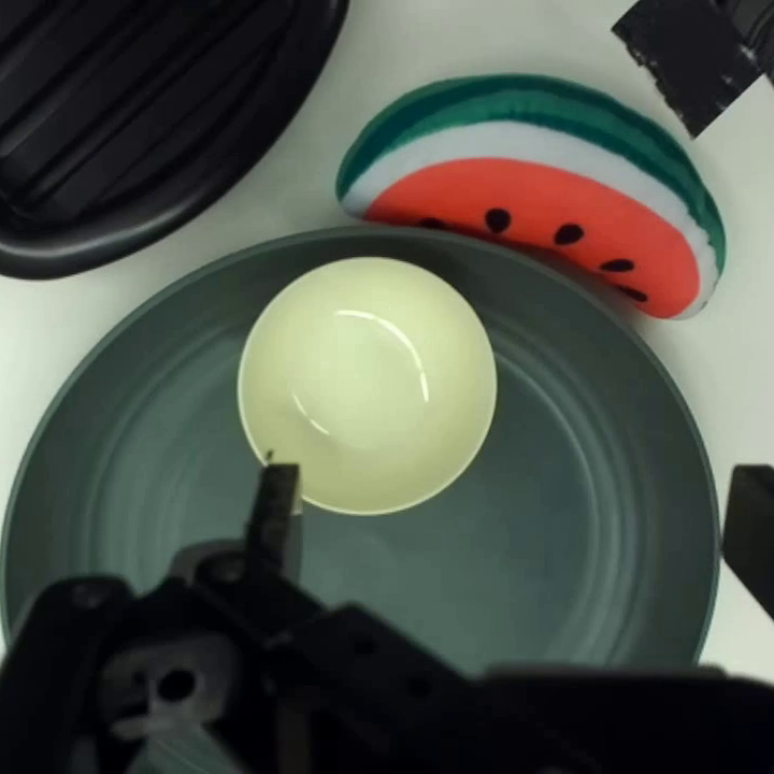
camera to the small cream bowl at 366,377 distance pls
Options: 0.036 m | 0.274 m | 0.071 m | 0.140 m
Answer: 0.274 m
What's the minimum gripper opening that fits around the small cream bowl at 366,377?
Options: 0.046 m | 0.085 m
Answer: 0.085 m
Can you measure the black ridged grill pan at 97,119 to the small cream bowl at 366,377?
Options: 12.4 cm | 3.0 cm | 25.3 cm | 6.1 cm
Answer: 12.4 cm
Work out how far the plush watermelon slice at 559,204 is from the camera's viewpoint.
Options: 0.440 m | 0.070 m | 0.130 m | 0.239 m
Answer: 0.239 m
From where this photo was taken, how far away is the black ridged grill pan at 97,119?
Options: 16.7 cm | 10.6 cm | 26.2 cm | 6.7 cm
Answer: 26.2 cm
